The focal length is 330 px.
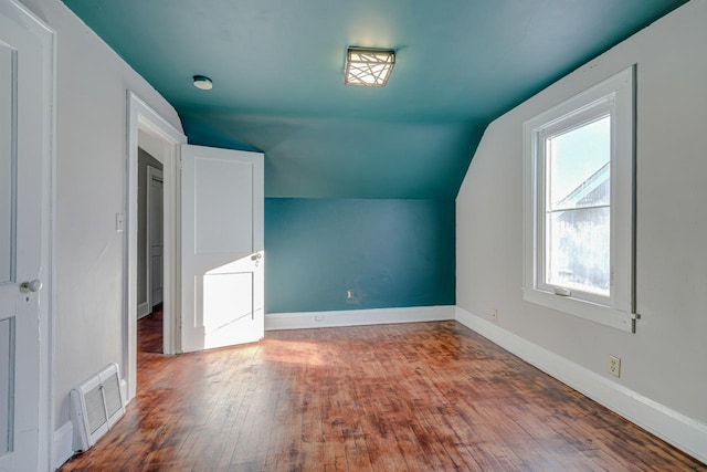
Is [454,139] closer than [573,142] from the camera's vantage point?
No

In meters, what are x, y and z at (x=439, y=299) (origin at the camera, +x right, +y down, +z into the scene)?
(1.10, 0.81, 4.22)

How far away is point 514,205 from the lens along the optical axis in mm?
3020

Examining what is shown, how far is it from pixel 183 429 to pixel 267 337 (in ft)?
5.52

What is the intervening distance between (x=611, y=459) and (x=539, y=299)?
1.25 meters

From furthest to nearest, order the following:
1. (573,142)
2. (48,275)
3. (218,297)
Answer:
1. (218,297)
2. (573,142)
3. (48,275)

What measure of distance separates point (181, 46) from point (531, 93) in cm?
260

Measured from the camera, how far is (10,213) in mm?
1317

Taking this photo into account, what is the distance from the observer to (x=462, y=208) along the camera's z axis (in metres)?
4.08

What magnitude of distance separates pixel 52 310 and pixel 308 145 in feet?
8.18

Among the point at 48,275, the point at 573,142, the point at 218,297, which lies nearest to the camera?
the point at 48,275

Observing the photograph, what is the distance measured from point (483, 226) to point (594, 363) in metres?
1.69

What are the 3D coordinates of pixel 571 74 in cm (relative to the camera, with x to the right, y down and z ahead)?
(156, -115, 234)

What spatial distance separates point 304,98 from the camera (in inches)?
107

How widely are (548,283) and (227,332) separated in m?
2.94

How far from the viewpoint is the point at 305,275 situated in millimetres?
3943

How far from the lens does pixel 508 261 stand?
3107 millimetres

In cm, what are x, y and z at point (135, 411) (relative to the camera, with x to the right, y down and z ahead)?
(-138, 111, 207)

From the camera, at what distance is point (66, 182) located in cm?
165

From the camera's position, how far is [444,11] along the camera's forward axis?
1.65 metres

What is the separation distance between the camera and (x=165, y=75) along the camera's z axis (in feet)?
7.62

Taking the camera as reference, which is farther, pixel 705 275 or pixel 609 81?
pixel 609 81
